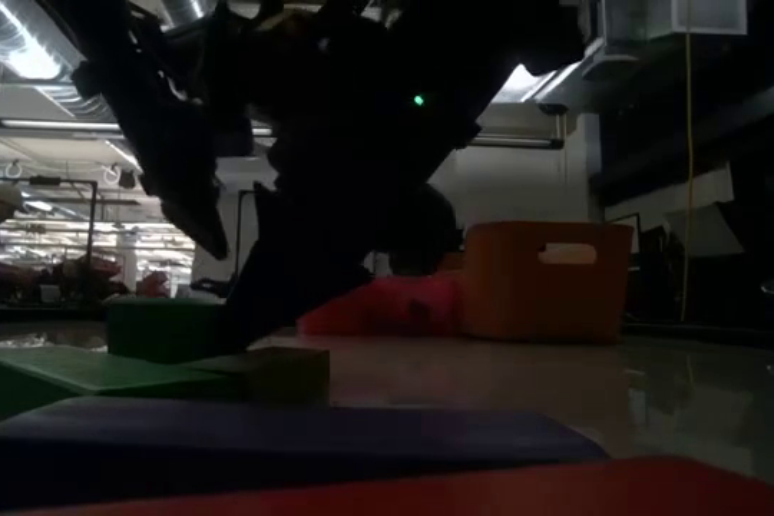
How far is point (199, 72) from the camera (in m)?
0.184
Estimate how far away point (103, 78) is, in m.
0.426
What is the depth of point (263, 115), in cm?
21.6
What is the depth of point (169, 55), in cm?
43.8
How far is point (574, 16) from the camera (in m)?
0.203
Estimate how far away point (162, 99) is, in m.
0.423
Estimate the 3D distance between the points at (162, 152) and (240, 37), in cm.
26.7
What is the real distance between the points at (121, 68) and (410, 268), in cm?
40.0
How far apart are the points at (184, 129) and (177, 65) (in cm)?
12.3
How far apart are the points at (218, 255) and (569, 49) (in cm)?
32.0
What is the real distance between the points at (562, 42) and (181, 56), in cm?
34.3
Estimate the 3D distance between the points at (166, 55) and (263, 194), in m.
0.347
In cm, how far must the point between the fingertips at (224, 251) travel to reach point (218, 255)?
1.5
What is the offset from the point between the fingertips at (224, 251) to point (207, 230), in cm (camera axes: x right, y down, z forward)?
-1.0, -1.8, -2.0
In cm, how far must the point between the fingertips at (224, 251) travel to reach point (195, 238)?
3.6
